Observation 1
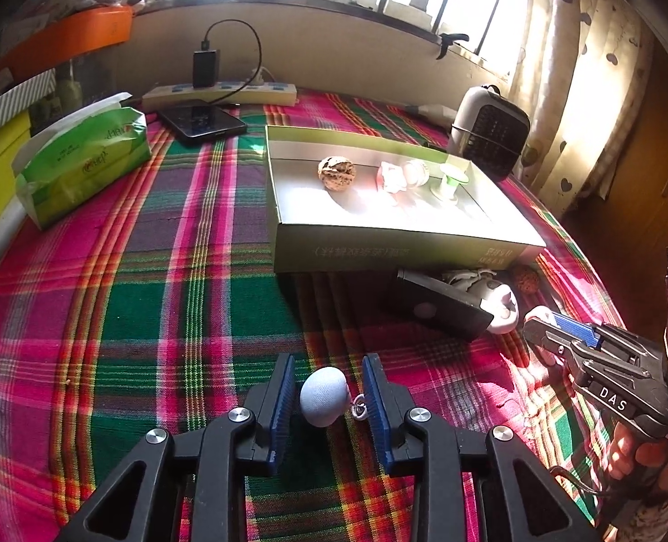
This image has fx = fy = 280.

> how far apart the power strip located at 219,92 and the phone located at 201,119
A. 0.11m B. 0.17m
A
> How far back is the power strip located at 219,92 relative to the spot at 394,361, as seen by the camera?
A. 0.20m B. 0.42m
A
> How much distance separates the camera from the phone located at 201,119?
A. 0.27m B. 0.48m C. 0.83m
A
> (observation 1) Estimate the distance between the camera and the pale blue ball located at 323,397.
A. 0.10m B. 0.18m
A
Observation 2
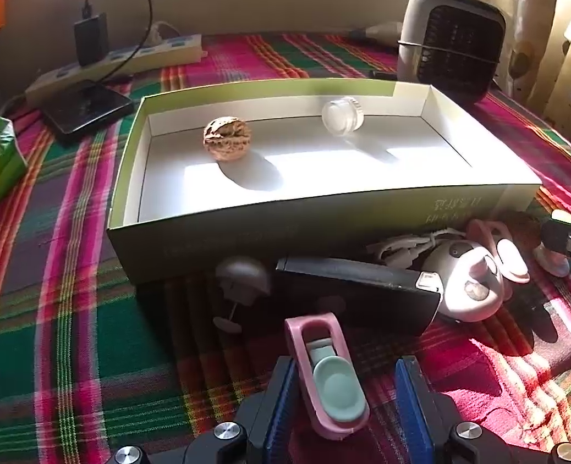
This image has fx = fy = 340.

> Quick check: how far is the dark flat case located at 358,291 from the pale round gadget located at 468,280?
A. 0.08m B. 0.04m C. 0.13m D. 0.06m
D
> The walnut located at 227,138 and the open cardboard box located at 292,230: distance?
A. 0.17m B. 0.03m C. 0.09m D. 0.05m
C
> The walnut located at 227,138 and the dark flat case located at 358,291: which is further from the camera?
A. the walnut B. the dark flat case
A
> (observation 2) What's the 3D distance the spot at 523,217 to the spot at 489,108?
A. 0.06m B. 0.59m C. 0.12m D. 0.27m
D
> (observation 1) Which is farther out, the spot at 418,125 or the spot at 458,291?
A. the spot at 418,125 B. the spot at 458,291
A
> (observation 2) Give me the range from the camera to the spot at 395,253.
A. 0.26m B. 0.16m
B
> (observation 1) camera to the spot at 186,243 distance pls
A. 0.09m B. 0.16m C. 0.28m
B
